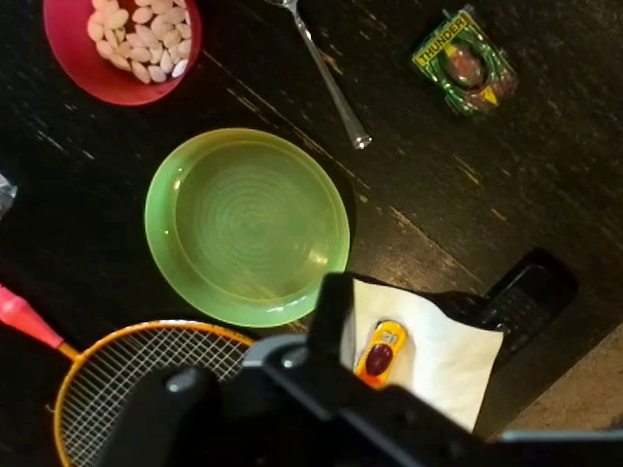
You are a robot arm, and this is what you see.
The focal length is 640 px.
Q: Compute the depth of the toy car near (x=379, y=354) in camera coordinates.
A: 59.6 cm
Q: How far into the scene is the red bowl near (x=69, y=24), counting from the camera?
A: 56.4 cm
Q: Check if the green packet near (x=464, y=64) is closer to camera than the white paper near (x=447, y=361). Yes or no?
A: yes
Q: The spoon near (x=312, y=42) is how far from the camera?
A: 52.5 cm
Q: Less than 160 cm from the camera: is that where the racket near (x=144, y=354) is? Yes or no?
A: yes
